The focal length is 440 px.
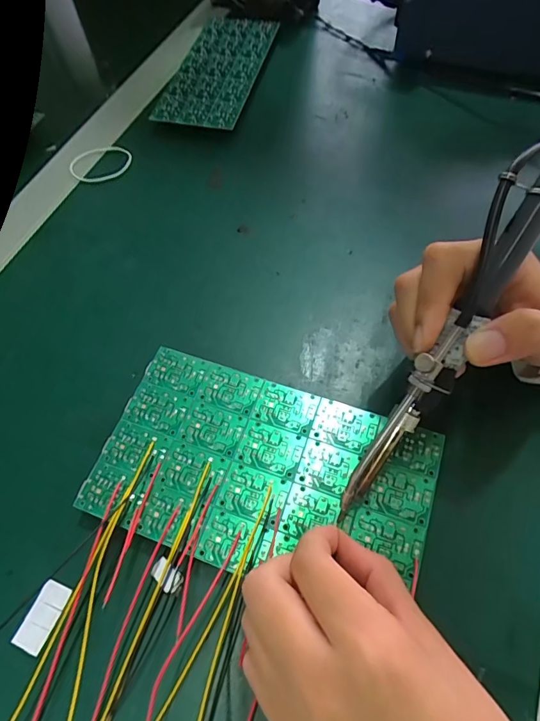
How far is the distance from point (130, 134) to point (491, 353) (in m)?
0.35

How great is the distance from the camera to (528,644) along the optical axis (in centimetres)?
20.6

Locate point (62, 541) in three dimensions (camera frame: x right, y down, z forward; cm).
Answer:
(-11.2, 9.8, 23.7)

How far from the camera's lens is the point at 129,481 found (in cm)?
23.6

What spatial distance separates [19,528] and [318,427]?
175 millimetres

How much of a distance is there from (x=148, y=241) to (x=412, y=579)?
28.7 cm

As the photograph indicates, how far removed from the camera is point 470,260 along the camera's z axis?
0.626 ft

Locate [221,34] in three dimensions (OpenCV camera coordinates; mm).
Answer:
(-49, -327, 440)

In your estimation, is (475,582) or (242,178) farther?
(242,178)

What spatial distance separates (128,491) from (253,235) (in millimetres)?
202

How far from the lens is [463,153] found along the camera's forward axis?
0.36 meters

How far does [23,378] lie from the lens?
0.28 meters

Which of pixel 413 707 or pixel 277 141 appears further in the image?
pixel 277 141

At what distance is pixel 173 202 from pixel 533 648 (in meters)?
0.37

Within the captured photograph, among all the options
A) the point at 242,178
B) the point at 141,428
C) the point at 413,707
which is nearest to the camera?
the point at 413,707

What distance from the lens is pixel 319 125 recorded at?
38.4 cm

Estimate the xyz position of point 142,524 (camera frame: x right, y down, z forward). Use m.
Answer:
(-0.066, 0.084, 0.225)

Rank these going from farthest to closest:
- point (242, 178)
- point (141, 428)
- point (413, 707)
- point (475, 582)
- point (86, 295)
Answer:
point (242, 178)
point (86, 295)
point (141, 428)
point (475, 582)
point (413, 707)

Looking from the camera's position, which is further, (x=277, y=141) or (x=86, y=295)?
(x=277, y=141)

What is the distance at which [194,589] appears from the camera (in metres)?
0.22

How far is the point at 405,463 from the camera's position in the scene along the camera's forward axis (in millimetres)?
234

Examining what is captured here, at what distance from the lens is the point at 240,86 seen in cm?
39.7

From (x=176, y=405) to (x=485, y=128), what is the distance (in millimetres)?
348
